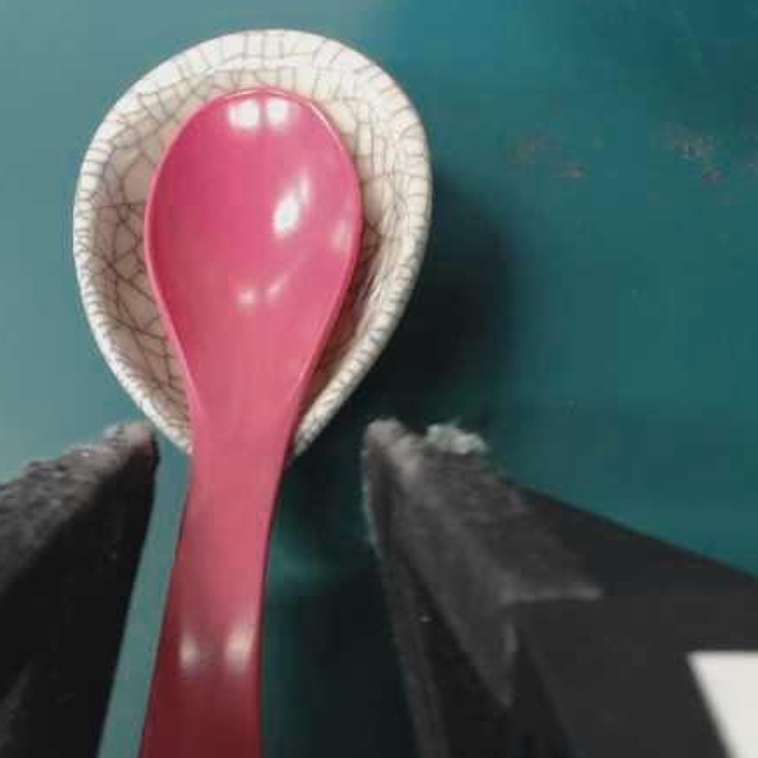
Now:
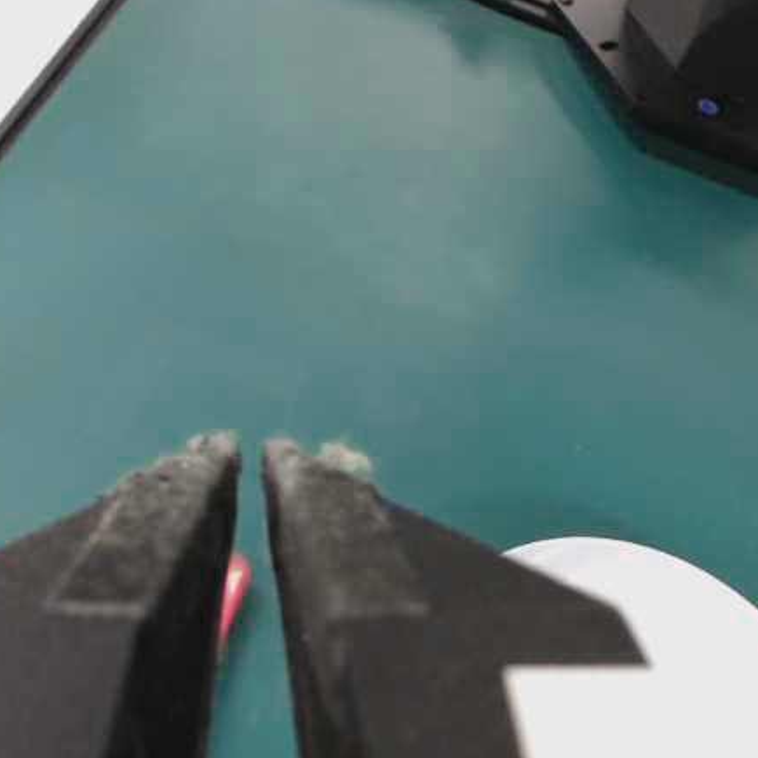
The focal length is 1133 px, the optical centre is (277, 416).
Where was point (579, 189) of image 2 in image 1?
out of view
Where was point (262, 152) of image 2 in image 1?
out of view
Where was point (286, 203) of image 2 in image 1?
out of view
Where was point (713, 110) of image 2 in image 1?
out of view
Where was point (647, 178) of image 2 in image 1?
out of view
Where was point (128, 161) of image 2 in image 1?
out of view
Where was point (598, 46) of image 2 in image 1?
out of view
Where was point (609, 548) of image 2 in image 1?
out of view
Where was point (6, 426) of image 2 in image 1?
out of view
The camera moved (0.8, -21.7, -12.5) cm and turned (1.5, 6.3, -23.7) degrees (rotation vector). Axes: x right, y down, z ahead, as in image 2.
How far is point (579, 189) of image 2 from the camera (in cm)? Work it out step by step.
Match in image 1: out of view, so can't triangulate
Depth by eye ≈ 54.2 cm
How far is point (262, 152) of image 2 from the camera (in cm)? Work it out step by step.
Match in image 1: out of view, so can't triangulate
Depth by eye ≈ 52.4 cm
